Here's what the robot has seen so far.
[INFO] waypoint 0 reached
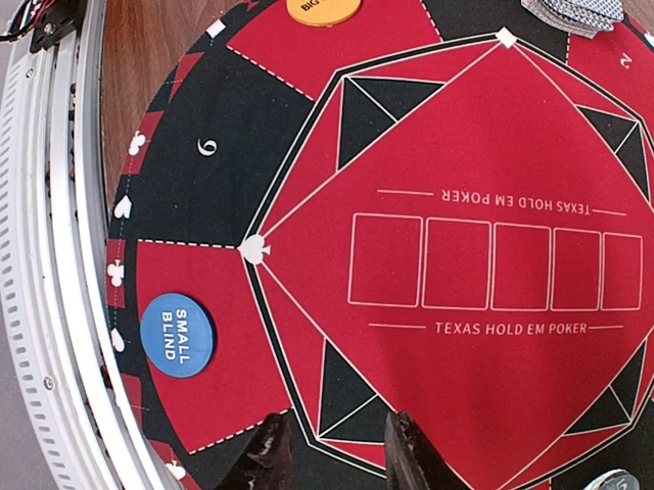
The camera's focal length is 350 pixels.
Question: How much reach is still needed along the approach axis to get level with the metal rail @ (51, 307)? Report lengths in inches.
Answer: 4

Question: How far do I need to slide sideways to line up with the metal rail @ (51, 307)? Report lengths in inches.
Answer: 8 left

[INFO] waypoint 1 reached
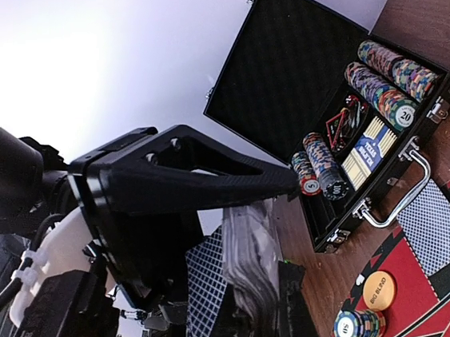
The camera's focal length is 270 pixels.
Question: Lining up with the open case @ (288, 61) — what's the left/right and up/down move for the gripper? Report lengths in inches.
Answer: 2 right and 2 up

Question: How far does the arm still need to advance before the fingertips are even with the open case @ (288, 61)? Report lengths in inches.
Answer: 17

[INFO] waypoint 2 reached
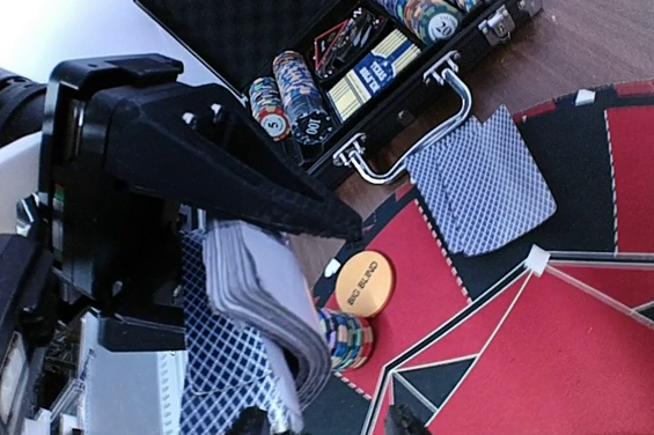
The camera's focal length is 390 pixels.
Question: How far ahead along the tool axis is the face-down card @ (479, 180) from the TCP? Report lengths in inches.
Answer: 6

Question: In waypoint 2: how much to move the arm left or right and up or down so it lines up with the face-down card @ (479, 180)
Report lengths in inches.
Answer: 4 right and 1 up

